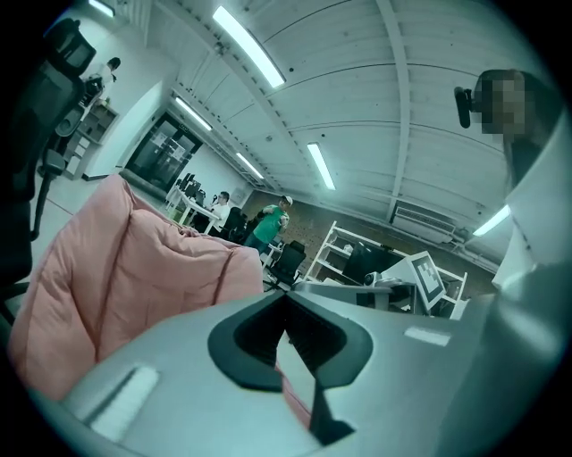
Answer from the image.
At what distance from the camera does the spot at column 217, row 217 appear? No need to be exact. Say it as you would aloud.
Eight feet.
So how far away from us is the spot at column 290, row 132 in this picture? No need to be exact. Say it as you would aloud.
Eight feet.
Which has the larger depth value, the spot at column 387, row 187 or the spot at column 289, row 187?
The spot at column 289, row 187.
Where along the depth axis is the spot at column 321, row 183, counting from the camera? No need to be exact. Say it as you would aloud.
Twelve feet.
